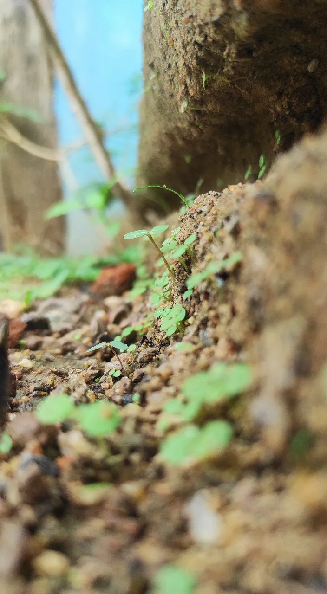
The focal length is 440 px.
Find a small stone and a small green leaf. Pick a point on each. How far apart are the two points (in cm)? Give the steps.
Small stone: at (203, 519), depth ≈ 8.9 cm
Small green leaf: at (196, 443), depth ≈ 9.2 cm
Offset in the image plane ≈ 1.5 cm
Depth offset = 9.2 − 8.9 = 0.3 cm
Total distance = √(offset in the image plane² + depth offset²) = √(1.5² + 0.3²) = 1.5 cm
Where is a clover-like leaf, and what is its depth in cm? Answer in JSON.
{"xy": [99, 418], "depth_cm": 10.0}
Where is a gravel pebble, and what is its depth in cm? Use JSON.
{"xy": [51, 564], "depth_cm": 8.7}
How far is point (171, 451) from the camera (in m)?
0.09
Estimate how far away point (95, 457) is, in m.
0.10
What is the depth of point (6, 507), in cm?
9.9
